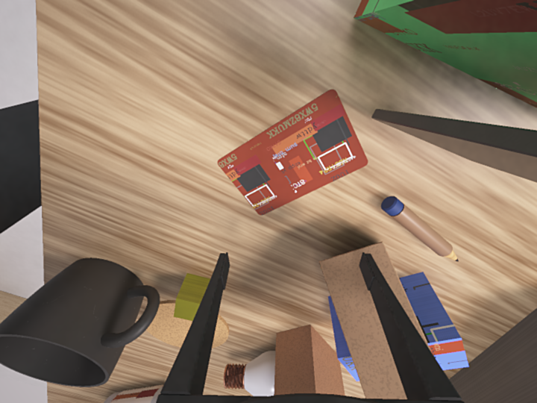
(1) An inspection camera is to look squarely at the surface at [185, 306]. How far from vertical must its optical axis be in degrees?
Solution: approximately 0 degrees
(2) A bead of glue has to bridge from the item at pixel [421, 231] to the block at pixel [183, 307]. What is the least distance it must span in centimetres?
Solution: approximately 16 cm
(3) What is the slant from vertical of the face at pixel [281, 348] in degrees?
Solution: approximately 0 degrees
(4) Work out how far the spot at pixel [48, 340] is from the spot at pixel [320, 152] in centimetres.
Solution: approximately 22 cm
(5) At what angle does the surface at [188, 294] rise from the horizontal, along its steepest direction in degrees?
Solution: approximately 90 degrees
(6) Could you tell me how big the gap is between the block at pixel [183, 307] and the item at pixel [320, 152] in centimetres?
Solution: approximately 9 cm
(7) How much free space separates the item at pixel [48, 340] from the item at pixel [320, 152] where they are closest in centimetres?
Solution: approximately 12 cm
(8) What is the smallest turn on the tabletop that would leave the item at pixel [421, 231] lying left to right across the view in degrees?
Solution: approximately 38 degrees
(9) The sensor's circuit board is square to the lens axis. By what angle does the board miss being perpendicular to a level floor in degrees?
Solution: approximately 55 degrees
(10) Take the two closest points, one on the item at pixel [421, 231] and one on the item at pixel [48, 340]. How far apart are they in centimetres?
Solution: approximately 19 cm
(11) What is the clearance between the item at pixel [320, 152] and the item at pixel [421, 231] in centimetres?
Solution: approximately 3 cm
